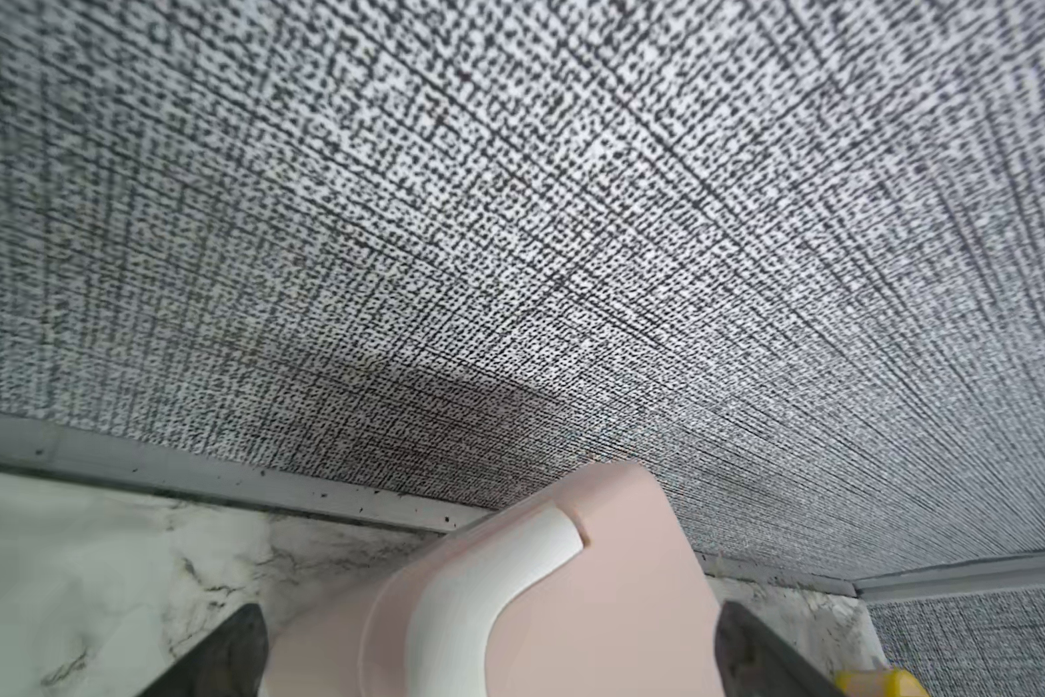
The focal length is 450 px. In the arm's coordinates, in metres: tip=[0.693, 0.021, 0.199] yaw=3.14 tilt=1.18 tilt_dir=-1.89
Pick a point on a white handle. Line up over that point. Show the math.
White handle: at (471, 621)
Spot straight below the gripper: (388, 642)
Gap right in the image ≈ 0.019 m
Gap up in the image ≈ 0.005 m
Image right, in the arm's axes = (cos(yaw), sin(yaw)) = (cos(3.14), sin(3.14)) = (-1.000, 0.002)
Image up, in the arm's axes = (-sin(yaw), cos(yaw)) = (-0.002, -1.000)
Move = gap right × image right + gap up × image up = 0.019 × (-1.000, 0.002) + 0.005 × (-0.002, -1.000) = (-0.019, -0.005) m
Target = tip + move = (0.693, 0.021) + (-0.019, -0.005) = (0.674, 0.016) m
Length of the move = √((-0.019)² + (-0.005)²) = 0.01965 m
Lined up already (within 0.02 m)? 0.01965 < 0.02, so yes
